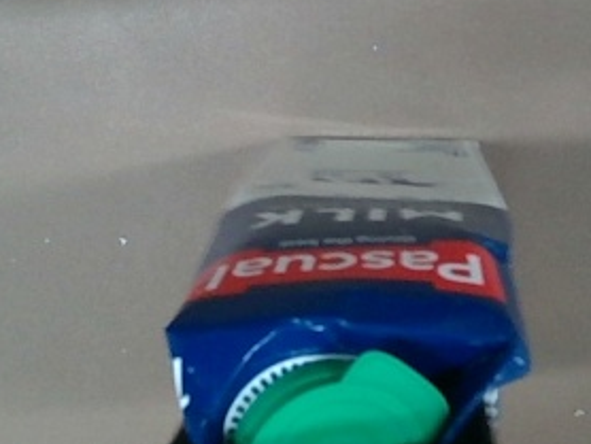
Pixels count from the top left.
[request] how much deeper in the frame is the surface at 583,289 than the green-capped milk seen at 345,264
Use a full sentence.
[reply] Compared with the green-capped milk seen at 345,264, the surface at 583,289 is farther from the lens by 16.4 cm.
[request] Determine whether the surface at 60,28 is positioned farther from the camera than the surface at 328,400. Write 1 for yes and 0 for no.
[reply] 1
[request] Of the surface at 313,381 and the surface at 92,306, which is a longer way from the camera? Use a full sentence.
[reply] Out of the surface at 313,381 and the surface at 92,306, the one further from the camera is the surface at 92,306.
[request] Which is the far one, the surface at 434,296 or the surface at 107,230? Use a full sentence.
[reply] Seen from the camera, of the surface at 434,296 and the surface at 107,230 the further one is the surface at 107,230.
